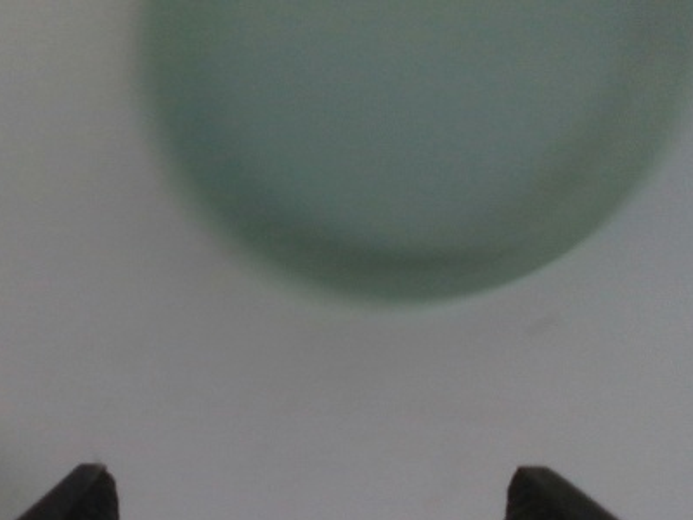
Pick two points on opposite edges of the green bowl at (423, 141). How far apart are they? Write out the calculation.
True size ≈ 17.8 cm
Edge pixels: (165, 151), (659, 151)
Size in pixels = 659 − 165 = 494 px
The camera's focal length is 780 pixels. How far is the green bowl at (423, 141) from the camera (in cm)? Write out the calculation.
Depth = focal length × true size ÷ size in pixels = 780 × 17.8 ÷ 494 = 28.1 cm
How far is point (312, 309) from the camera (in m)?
0.28
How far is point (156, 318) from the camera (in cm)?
28.6
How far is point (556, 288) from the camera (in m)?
0.28
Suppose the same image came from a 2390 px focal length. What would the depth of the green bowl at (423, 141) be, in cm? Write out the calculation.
Depth = focal length × true size ÷ size in pixels = 2390 × 17.8 ÷ 494 = 86.1 cm
